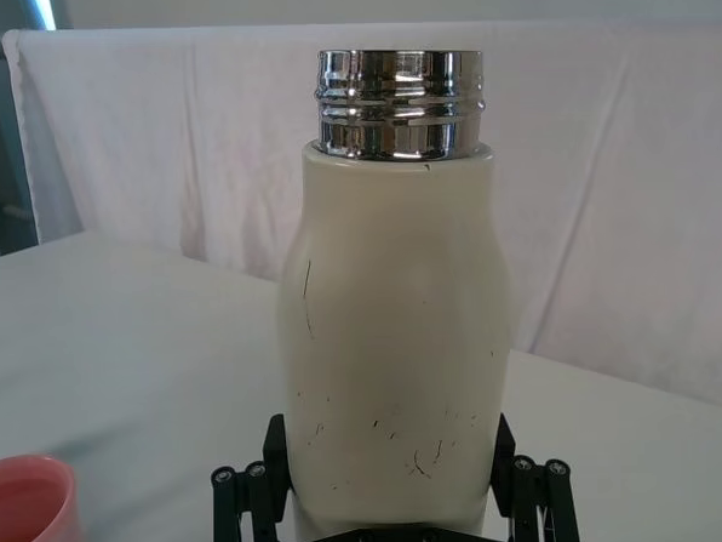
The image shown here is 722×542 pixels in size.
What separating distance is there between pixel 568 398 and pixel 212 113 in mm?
570

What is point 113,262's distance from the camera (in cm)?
68.2

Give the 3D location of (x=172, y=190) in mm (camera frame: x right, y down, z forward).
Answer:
(-298, -127, 760)

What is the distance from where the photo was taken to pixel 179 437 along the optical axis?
1.219 ft

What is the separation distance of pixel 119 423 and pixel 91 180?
0.618m

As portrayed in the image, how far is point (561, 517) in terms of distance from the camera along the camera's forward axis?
136 mm

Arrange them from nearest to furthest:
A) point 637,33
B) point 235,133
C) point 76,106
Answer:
point 637,33, point 235,133, point 76,106

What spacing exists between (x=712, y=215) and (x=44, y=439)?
23.08 inches

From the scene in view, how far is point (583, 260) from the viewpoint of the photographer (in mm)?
478

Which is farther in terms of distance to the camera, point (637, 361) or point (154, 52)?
point (154, 52)

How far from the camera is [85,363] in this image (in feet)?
1.507

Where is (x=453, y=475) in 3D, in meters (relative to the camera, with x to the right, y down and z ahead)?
(0.027, 0.059, 0.136)

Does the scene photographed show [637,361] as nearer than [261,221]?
Yes

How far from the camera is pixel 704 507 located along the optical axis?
0.315 m

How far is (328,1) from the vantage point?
78.2cm

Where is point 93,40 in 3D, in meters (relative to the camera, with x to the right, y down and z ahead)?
(-0.412, -0.355, 0.737)

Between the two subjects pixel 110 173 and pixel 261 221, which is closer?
pixel 261 221

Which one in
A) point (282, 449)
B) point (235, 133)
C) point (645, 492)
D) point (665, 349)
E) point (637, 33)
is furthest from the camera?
point (235, 133)

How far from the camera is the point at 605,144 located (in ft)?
1.428

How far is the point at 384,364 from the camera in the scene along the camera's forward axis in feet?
0.387

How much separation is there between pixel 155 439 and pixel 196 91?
0.490m

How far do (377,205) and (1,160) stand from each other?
1.285m

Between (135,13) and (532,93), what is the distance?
936mm
